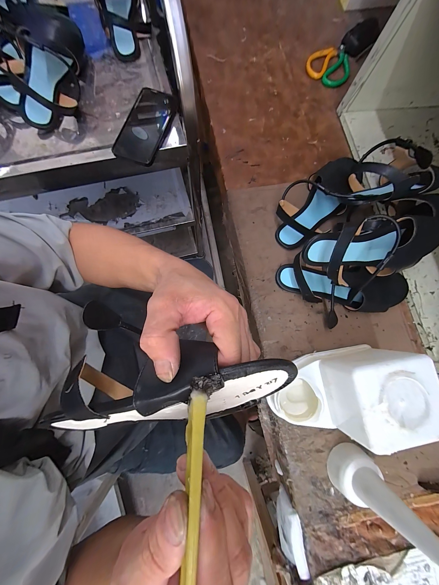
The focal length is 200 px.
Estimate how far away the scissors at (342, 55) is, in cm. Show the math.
Opposite edges: (308, 76), (379, 28)
Physical size parallel to the image plane ≈ 21.1 cm
Apparent size = √((379 − 308)² + (76 − 28)²) = 86 px
Depth = focal length × physical size / apparent size = 200 × 21.1 / 86 = 49.1 cm
